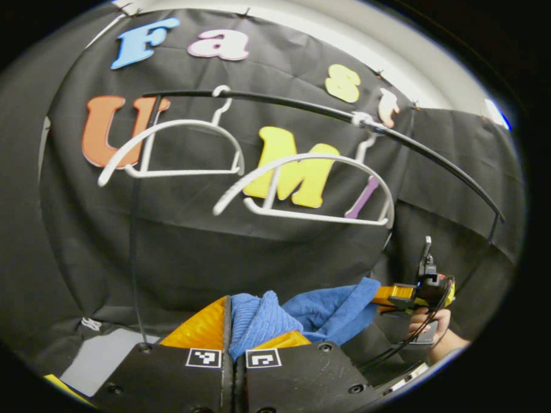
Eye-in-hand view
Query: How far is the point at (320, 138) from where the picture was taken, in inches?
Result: 27.0
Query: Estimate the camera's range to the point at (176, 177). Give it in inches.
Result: 21.4
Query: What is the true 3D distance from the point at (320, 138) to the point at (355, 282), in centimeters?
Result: 91.0
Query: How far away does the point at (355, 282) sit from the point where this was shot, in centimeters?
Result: 100.6
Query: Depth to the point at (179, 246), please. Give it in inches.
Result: 24.6
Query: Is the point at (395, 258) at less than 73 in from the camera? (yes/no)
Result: Yes
